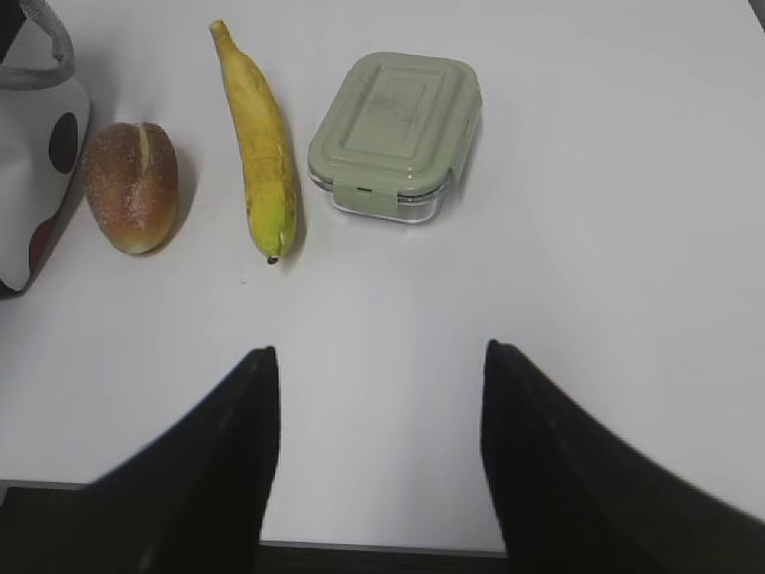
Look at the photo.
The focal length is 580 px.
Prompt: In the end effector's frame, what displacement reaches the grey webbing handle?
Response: 9.1 inches left; 1.0 inches up; 12.0 inches forward

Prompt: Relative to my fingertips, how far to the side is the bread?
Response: 6.8 inches left

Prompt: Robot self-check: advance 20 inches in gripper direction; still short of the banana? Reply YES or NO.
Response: NO

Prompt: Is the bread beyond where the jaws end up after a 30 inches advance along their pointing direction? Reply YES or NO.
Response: NO

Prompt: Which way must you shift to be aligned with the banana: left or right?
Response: left

